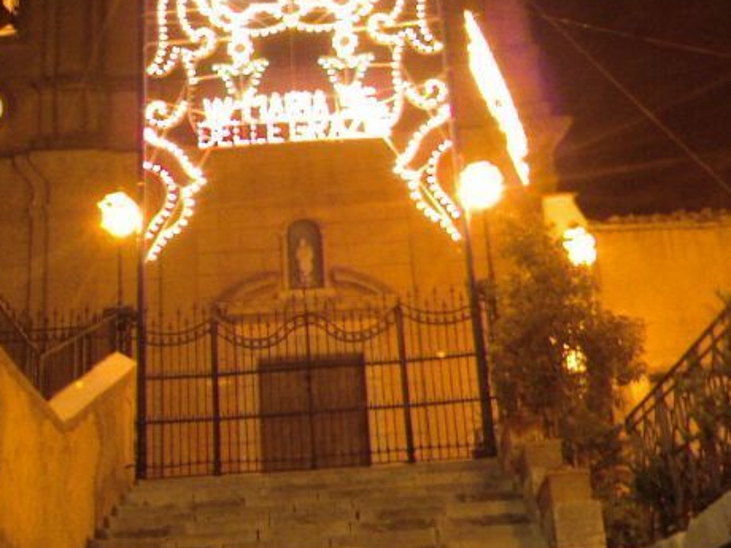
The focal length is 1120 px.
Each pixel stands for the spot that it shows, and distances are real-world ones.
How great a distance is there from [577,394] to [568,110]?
1030 centimetres

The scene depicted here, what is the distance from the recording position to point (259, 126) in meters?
14.6

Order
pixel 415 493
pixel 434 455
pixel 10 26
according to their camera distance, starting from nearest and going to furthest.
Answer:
pixel 415 493 → pixel 434 455 → pixel 10 26

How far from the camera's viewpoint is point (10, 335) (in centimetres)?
1282

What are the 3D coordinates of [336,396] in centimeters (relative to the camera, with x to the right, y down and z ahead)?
(-40, 167, 1525)

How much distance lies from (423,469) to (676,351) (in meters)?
6.30

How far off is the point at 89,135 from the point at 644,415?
1152 centimetres

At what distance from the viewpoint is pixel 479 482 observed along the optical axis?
9629 mm

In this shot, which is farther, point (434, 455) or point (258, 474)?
point (434, 455)

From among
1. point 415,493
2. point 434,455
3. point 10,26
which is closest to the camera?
point 415,493

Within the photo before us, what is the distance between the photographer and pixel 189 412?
569 inches

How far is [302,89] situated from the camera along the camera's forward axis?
55.0ft

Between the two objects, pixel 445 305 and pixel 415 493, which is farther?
pixel 445 305

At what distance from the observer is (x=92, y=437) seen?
29.2ft

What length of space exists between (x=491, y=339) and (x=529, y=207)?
5191 millimetres

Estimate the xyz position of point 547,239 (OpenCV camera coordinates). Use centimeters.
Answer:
(176, -34, 1106)

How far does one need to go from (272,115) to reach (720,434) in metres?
9.51

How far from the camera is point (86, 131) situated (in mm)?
16565

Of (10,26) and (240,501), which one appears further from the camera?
(10,26)

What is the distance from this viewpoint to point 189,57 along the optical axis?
15.4 meters

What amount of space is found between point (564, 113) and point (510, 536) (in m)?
11.2

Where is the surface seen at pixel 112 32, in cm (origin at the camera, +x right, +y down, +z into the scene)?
(-397, -379, 1728)

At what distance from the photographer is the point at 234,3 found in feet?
55.5
